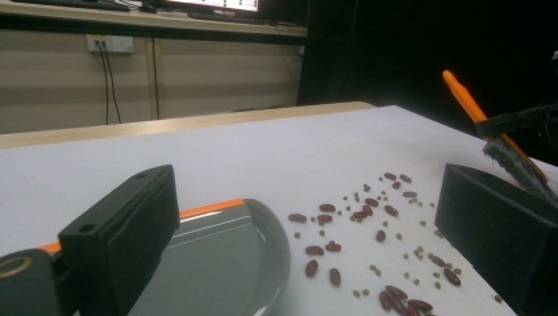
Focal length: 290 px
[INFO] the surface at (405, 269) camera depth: 9.6 inches
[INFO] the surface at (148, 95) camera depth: 55.3 inches
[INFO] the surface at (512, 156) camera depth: 13.9 inches
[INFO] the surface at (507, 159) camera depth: 14.1 inches
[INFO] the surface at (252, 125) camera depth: 19.1 inches
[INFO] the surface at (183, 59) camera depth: 56.5 inches
